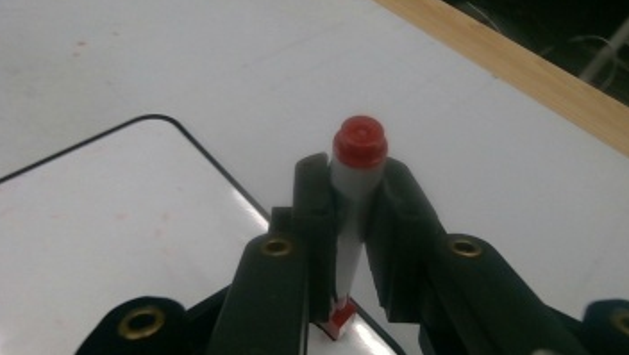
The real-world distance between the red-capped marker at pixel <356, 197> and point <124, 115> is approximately 19 cm.
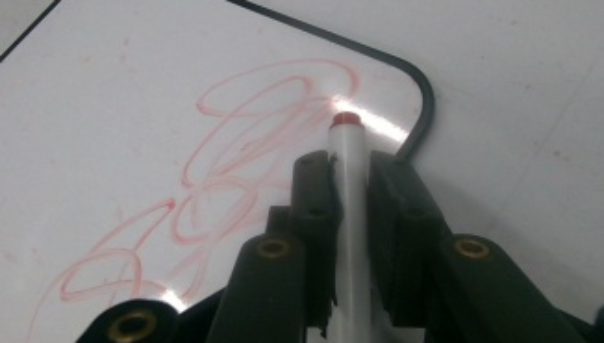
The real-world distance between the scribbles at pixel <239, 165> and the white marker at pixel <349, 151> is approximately 5 cm.
